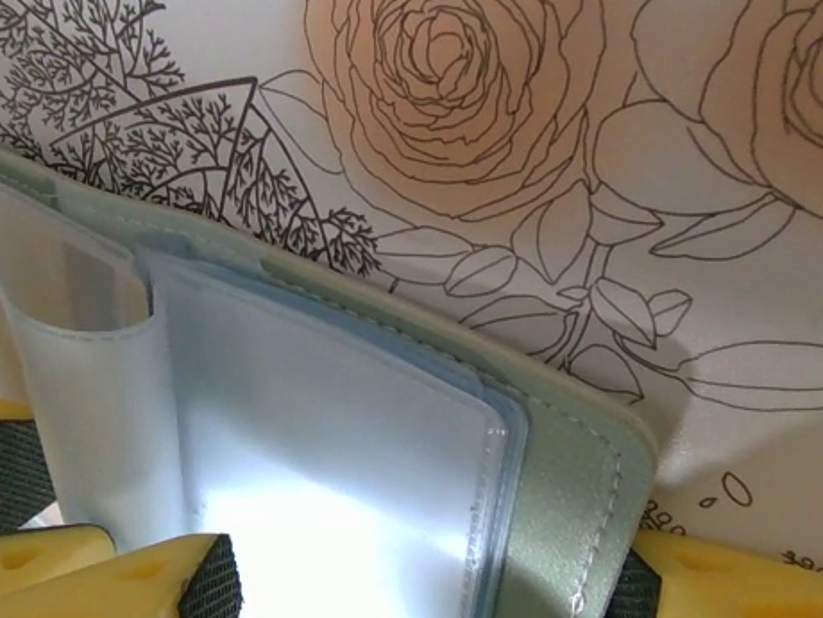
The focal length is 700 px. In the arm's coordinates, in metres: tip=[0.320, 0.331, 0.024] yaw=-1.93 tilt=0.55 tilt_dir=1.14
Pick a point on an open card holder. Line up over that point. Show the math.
Open card holder: at (551, 477)
Where the gripper would land: (441, 536)
Error right in the picture ≈ 0.015 m
Error up in the picture ≈ 0.015 m
Picture right, in the arm's axes = (cos(yaw), sin(yaw)) = (cos(-1.93), sin(-1.93)) = (-0.352, -0.936)
Picture up, in the arm's axes = (-sin(yaw), cos(yaw)) = (0.936, -0.352)
Move = error right · picture right + error up · picture up = 0.015 · (-0.352, -0.936) + 0.015 · (0.936, -0.352) = (0.009, -0.019) m
Target = tip + move = (0.320, 0.331) + (0.009, -0.019) = (0.329, 0.312) m
Distance to move = √(0.009² + (-0.019)²) = 0.021 m
Already lined up (within 0.02 m)? 0.021 ≥ 0.02, so no
